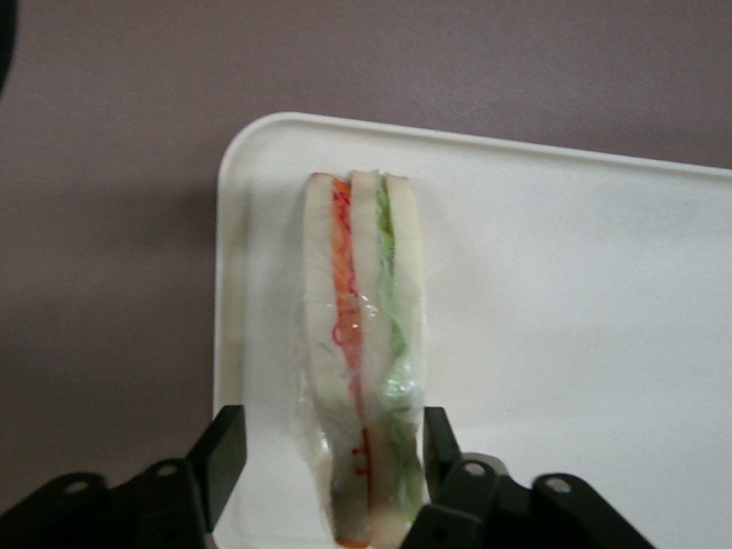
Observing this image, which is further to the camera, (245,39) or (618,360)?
(618,360)

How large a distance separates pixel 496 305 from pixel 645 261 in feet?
0.265

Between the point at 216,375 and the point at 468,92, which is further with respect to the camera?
the point at 216,375

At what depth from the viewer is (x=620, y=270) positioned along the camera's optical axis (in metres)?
0.233

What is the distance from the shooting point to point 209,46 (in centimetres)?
19.9

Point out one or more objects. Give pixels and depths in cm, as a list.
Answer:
- tray [572,297]: 23.7 cm

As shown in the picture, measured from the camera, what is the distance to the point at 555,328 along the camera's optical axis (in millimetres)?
241

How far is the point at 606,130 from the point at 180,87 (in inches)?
8.00

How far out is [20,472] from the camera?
0.259m

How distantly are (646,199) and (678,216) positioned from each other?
0.020 meters

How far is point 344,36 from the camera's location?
199 mm

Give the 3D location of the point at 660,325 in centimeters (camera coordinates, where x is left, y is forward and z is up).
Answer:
(-16.0, 24.2, -2.5)

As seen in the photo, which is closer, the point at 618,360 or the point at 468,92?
the point at 468,92

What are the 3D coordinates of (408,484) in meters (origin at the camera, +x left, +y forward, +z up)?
(-0.014, 0.151, -0.070)

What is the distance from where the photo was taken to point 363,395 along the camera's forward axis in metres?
0.142

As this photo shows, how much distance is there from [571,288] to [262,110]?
18.1cm

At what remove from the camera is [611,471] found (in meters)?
0.268

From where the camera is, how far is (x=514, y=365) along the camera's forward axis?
24.7cm
